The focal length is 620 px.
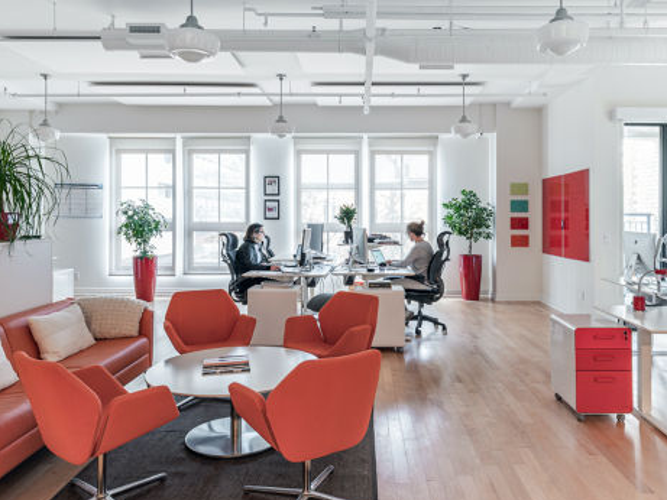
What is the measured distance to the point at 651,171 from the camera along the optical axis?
8.82m

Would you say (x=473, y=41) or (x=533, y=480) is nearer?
(x=533, y=480)

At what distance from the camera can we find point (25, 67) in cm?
828

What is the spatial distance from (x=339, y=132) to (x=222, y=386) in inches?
323

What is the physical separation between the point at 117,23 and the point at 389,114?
5282mm

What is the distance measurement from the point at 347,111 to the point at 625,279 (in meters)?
6.50

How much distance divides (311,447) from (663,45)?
5.59 metres

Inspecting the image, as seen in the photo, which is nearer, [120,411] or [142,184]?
[120,411]

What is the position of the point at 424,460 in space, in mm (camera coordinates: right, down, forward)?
(555, 1282, 3708)

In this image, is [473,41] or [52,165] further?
[52,165]

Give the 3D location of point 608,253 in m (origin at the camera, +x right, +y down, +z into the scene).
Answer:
(3.61, 0.05, 8.09)

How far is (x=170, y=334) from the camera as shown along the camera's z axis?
4652 mm

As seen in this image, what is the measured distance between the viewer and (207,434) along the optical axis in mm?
4091

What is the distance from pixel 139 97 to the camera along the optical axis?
1014cm

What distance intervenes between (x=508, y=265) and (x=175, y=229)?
237 inches

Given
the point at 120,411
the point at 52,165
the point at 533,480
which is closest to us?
the point at 120,411

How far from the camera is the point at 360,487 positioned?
330 centimetres

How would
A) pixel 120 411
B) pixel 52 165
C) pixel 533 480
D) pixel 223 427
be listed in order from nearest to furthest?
pixel 120 411 < pixel 533 480 < pixel 223 427 < pixel 52 165

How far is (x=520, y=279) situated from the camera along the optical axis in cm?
1067

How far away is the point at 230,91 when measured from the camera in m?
9.76

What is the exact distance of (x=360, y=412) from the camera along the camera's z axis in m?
2.93

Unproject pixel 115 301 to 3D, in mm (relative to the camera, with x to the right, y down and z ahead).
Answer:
(-1865, 443, 5323)

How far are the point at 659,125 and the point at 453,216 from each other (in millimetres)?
3318
